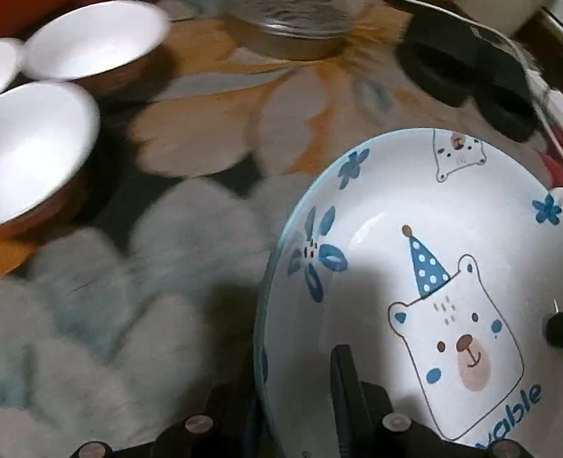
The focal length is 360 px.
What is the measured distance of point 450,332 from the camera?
0.14 m

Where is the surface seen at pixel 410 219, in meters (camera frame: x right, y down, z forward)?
(0.058, -0.005, 0.157)

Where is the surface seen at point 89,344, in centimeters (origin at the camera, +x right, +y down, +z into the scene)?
(-10.8, 6.1, 17.3)

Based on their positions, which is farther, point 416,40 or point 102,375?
point 416,40

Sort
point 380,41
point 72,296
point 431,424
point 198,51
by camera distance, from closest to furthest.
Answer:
1. point 431,424
2. point 72,296
3. point 198,51
4. point 380,41

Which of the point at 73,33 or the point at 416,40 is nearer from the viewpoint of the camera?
the point at 73,33

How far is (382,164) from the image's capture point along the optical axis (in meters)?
0.14

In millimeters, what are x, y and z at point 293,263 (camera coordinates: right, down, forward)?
(4, 12, 120)

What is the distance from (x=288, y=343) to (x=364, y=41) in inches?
15.33

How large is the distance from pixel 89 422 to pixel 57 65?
0.26 m

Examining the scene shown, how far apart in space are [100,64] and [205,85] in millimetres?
95

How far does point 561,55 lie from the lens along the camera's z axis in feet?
1.37

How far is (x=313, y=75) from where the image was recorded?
0.32 meters

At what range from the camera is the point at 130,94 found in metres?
0.27

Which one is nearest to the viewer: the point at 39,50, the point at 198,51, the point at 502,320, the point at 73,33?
the point at 502,320

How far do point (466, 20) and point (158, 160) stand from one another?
0.54 metres

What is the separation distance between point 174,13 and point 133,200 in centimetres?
25.3

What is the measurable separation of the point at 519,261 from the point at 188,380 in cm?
18.9

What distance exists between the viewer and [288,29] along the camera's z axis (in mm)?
296

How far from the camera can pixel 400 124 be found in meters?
0.32

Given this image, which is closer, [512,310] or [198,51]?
[512,310]

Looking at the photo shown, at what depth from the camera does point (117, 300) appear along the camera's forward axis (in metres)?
0.19

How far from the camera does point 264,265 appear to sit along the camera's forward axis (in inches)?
8.63
